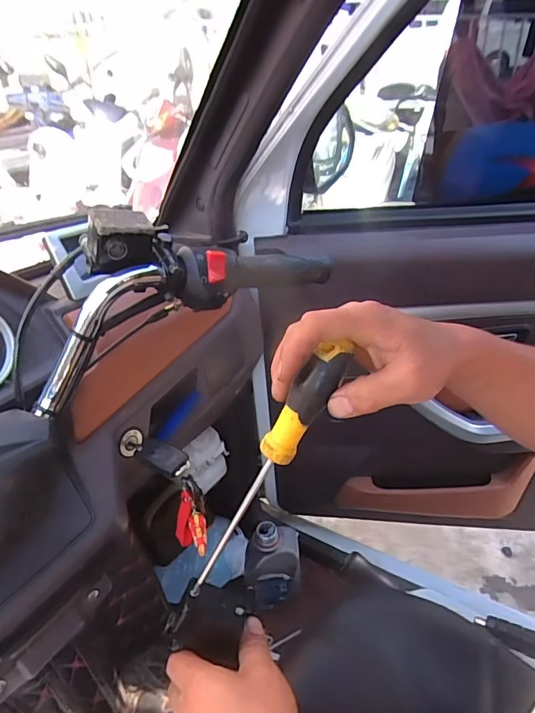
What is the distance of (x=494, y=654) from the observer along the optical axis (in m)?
0.468

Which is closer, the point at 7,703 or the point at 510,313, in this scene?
the point at 7,703

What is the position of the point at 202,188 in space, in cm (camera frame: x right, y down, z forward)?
(-9.6, -24.9, 67.7)

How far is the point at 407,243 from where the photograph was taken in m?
0.689

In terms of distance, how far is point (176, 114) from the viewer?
2324 millimetres

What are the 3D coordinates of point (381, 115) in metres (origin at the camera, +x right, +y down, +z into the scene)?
(0.598, -1.266, 2.405)

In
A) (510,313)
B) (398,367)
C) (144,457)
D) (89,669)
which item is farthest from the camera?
(510,313)

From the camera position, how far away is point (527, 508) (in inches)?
33.85

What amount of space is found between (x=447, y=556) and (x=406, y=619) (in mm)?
847

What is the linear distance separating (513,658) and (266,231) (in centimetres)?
61.5

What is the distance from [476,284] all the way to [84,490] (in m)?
0.593

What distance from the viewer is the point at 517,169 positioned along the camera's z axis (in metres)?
1.194

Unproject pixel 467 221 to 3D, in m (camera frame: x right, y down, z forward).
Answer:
(0.298, -0.201, 0.679)

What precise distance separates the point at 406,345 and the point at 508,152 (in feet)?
3.748

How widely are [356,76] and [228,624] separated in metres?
0.651

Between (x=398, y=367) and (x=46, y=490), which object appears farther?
(x=46, y=490)

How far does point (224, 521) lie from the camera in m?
1.040

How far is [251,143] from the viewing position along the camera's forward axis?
61.4 centimetres

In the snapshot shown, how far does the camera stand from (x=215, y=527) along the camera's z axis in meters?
1.027

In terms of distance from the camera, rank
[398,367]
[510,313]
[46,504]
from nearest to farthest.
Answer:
1. [398,367]
2. [46,504]
3. [510,313]

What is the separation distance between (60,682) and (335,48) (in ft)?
2.858

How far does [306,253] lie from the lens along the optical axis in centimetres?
71.1

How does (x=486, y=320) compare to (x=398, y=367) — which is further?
(x=486, y=320)
